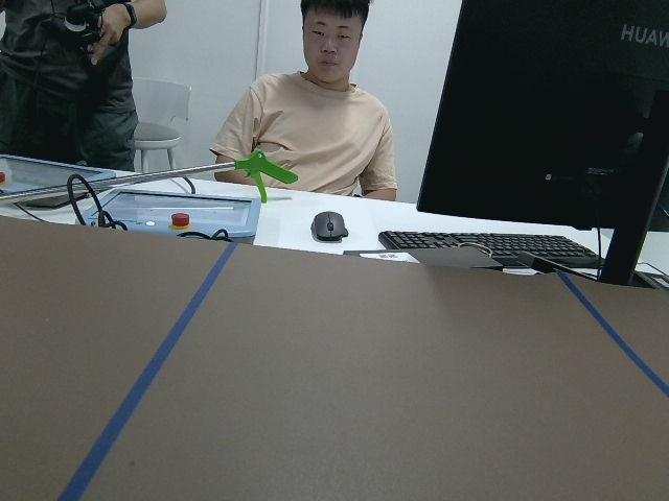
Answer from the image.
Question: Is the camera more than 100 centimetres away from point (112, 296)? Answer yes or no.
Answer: no

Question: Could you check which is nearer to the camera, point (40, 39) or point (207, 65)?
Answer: point (40, 39)

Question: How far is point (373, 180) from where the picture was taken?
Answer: approx. 149.8 centimetres

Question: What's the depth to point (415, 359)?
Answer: approx. 40.5 centimetres

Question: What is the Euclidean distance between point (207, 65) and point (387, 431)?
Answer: approx. 208.0 centimetres

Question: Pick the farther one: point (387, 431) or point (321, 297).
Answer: point (321, 297)

